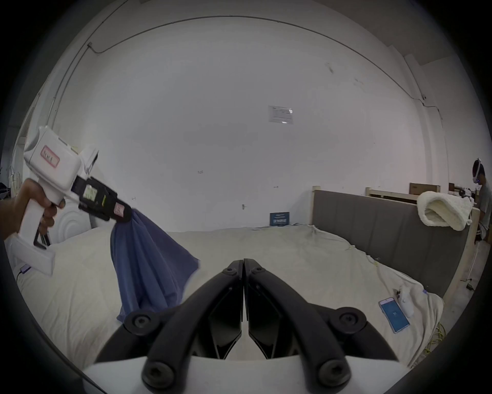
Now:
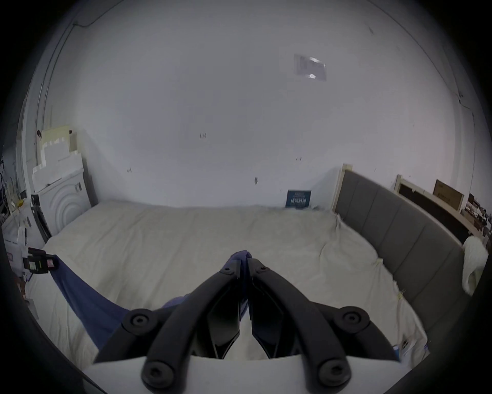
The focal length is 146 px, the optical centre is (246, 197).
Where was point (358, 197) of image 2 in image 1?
[326, 207]
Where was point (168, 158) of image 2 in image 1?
[170, 189]
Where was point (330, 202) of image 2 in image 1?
[307, 219]
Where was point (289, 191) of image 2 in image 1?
[271, 214]
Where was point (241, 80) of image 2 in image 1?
[228, 127]
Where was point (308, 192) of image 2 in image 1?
[287, 213]
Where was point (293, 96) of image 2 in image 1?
[268, 137]
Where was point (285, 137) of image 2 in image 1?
[263, 170]
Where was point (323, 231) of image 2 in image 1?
[301, 237]
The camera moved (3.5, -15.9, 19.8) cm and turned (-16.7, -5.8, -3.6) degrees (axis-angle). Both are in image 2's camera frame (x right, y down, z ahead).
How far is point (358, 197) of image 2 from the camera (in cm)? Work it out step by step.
In image 1: (326, 207)
Lens distortion: too large to triangulate
Depth by eye ≈ 66.8 cm
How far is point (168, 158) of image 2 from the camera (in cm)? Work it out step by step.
In image 1: (170, 189)
Lens distortion: too large to triangulate
Depth by eye ≈ 87.8 cm
